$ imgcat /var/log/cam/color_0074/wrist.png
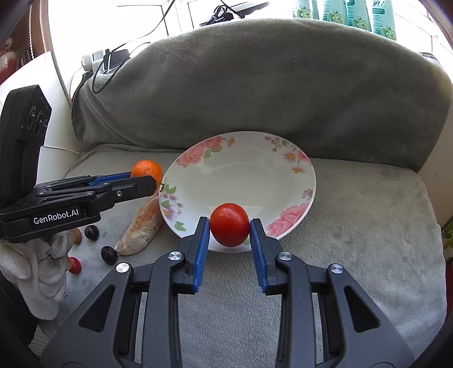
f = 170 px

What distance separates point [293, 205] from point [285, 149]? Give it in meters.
0.084

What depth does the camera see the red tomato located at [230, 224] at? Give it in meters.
0.113

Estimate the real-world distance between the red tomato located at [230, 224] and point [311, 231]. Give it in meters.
0.099

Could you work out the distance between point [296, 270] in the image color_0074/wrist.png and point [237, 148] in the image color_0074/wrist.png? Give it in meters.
0.201

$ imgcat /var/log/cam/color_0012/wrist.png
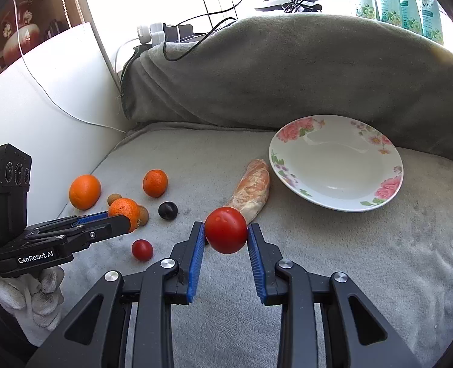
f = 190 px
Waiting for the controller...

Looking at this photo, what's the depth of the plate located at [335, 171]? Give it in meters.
0.205

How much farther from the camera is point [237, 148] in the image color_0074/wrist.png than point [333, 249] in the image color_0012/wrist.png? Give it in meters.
0.099

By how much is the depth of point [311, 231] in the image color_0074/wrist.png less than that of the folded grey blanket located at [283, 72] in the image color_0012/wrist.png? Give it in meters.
0.055

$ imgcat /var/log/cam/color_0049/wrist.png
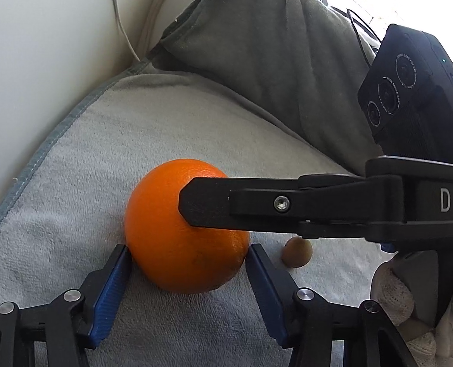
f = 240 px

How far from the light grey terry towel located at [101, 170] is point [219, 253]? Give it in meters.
0.104

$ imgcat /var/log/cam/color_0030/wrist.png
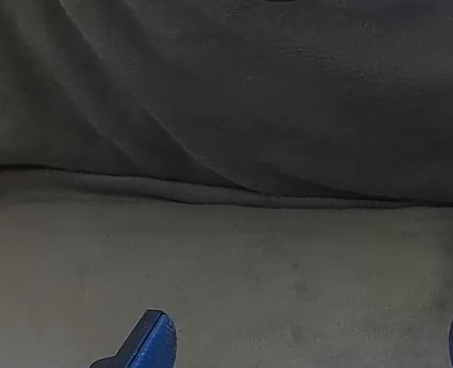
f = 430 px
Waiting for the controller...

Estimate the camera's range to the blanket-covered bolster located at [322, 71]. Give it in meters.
0.230

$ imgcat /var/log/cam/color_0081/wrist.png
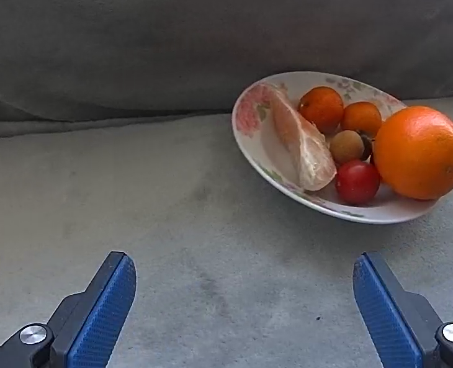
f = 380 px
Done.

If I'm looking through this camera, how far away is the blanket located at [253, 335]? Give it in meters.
0.197

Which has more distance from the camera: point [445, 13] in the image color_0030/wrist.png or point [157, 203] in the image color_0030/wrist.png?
point [157, 203] in the image color_0030/wrist.png

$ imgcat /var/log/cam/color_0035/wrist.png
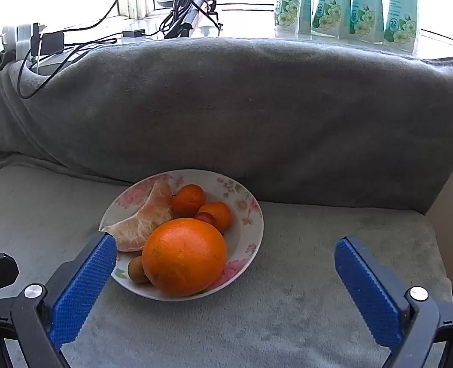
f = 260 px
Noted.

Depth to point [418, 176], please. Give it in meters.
0.255

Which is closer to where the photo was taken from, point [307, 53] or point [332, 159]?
point [307, 53]

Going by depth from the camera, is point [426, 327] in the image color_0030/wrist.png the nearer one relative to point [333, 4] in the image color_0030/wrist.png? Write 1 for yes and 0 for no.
0

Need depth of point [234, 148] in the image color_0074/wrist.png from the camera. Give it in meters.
0.248

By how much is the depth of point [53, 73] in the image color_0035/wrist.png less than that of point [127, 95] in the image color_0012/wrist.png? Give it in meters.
0.120

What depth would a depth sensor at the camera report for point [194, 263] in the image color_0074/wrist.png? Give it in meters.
0.073

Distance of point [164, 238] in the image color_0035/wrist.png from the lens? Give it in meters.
0.194

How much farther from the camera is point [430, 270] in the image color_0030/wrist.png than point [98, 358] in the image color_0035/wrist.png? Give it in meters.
0.080

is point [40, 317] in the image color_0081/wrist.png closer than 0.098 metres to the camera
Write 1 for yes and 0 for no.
0

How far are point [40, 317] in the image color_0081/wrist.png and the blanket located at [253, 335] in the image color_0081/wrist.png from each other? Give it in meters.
0.119

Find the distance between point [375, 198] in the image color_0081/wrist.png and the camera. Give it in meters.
0.268

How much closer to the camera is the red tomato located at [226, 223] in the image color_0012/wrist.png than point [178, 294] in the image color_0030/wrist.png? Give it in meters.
0.134

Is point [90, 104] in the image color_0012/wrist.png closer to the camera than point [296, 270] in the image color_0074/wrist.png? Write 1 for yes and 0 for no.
0

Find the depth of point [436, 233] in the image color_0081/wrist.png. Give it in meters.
0.257

